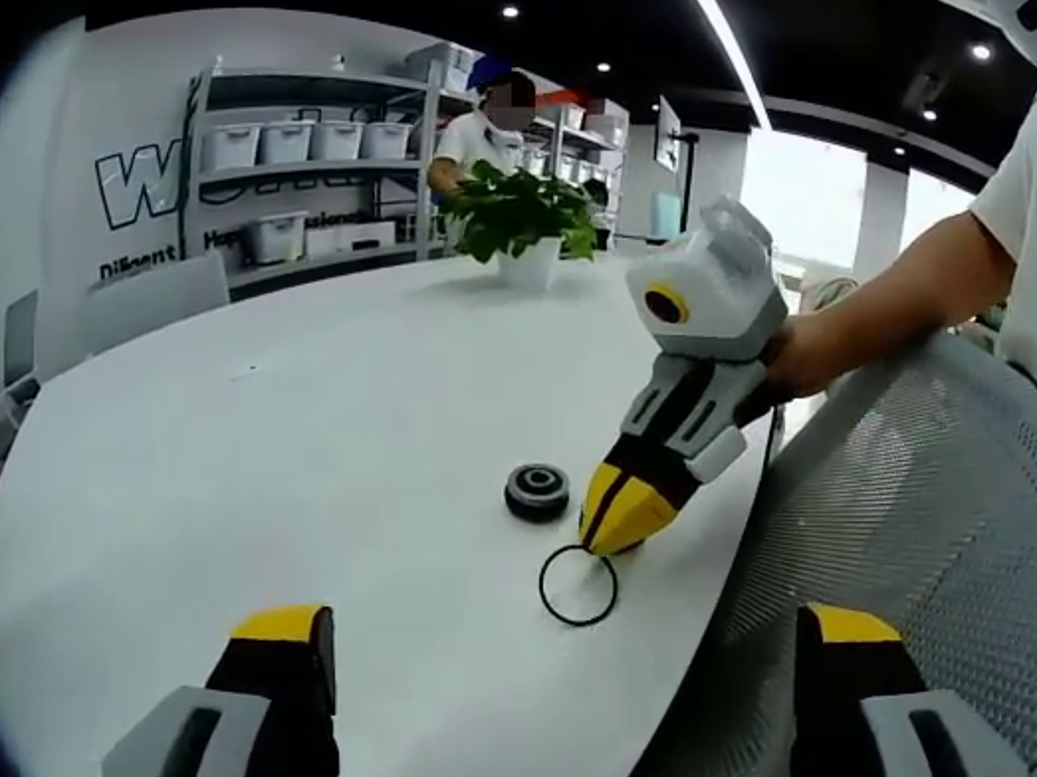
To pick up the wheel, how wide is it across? ~4.3 centimetres
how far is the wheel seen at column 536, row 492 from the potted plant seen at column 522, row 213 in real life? ~74.3 centimetres
